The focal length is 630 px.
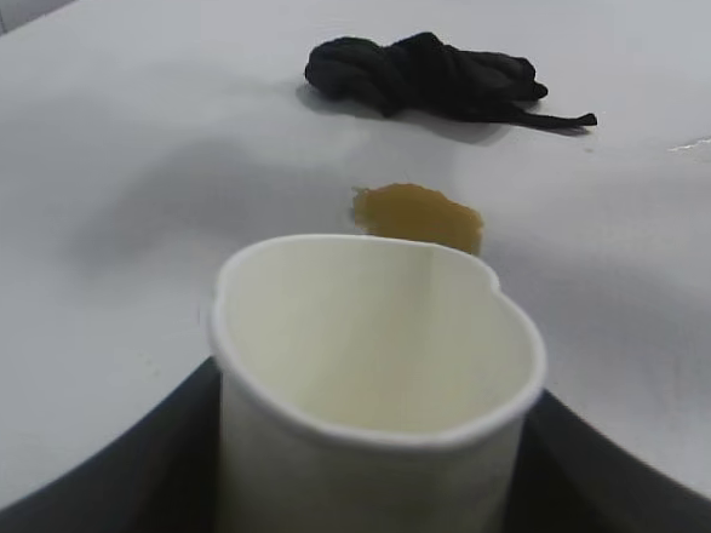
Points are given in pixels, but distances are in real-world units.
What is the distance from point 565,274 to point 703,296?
0.164ft

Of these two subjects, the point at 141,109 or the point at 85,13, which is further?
the point at 85,13

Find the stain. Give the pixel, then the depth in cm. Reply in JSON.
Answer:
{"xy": [418, 213], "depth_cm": 25.1}

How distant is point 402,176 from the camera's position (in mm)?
274

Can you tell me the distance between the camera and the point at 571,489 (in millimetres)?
75

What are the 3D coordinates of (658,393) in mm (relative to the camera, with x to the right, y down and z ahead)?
(94, 39, 196)

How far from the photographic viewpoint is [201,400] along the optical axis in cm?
9.9

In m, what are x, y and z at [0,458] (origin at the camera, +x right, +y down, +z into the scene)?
(-0.090, 0.049, 0.163)

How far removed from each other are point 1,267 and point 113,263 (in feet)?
0.119

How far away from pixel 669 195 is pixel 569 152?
0.047 m

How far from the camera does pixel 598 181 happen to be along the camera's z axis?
28.2 centimetres

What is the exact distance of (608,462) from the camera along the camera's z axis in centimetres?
8.1

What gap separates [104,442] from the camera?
0.169 meters

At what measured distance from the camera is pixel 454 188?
0.887 feet

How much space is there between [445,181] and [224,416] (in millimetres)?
190

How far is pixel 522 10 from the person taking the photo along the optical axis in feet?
1.391

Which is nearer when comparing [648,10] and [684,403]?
[684,403]

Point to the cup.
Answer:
(373, 389)

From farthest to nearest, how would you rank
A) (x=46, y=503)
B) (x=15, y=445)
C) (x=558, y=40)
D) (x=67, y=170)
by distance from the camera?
1. (x=558, y=40)
2. (x=67, y=170)
3. (x=15, y=445)
4. (x=46, y=503)

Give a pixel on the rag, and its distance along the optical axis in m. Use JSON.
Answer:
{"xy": [428, 74], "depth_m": 0.291}
